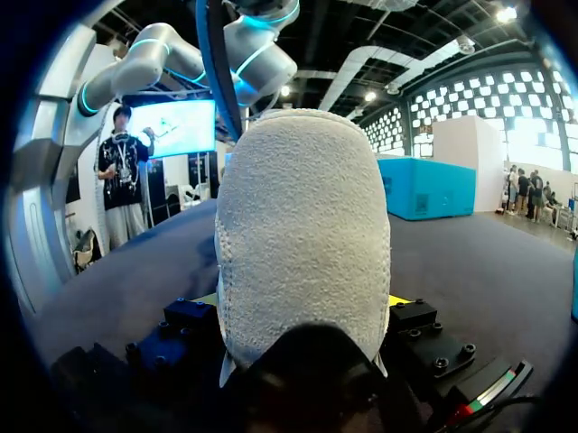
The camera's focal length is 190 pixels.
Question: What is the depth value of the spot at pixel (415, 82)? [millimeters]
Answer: 4063 millimeters.

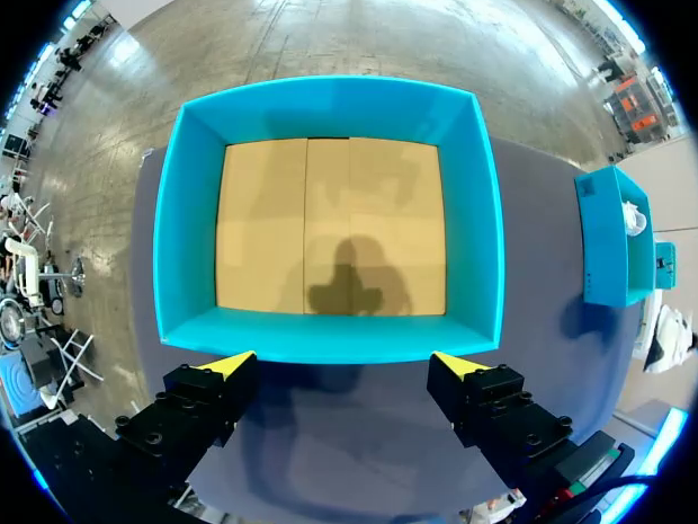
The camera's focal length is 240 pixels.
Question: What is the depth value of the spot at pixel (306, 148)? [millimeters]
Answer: 339 millimeters.

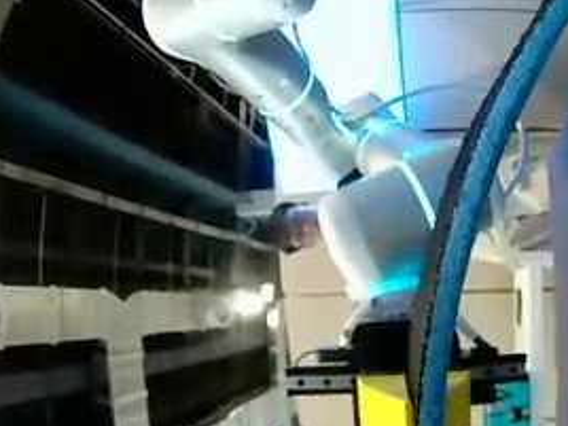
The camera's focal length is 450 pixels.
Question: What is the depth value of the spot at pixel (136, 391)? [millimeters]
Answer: 4405 millimeters.

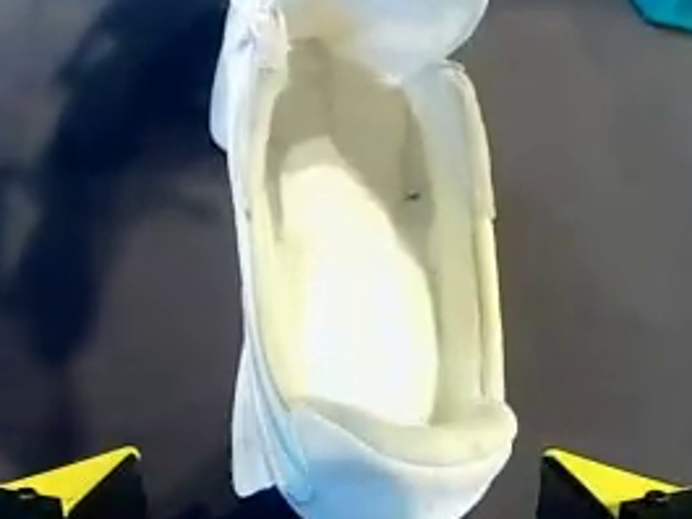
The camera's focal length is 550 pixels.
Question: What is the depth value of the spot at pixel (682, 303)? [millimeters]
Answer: 258 millimeters.

